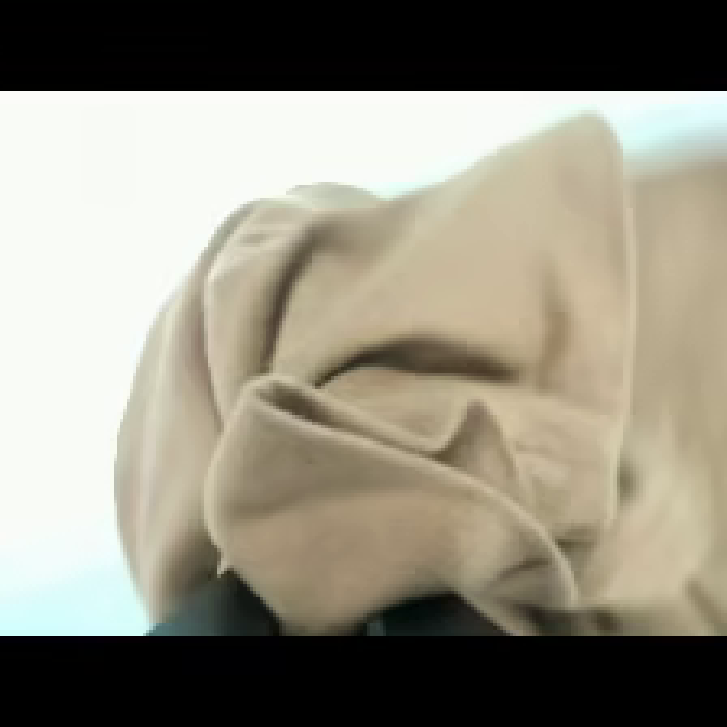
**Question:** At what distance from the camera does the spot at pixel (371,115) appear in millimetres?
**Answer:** 343mm.

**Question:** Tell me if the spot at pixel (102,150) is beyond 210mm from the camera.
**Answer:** Yes.

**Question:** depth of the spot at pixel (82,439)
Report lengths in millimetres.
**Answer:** 392mm.

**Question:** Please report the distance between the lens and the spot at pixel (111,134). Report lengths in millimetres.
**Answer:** 375mm.

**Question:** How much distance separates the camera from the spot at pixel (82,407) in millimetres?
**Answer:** 389mm.

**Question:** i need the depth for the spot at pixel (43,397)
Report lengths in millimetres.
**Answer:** 394mm.

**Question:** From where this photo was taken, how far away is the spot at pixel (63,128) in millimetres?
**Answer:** 379mm.

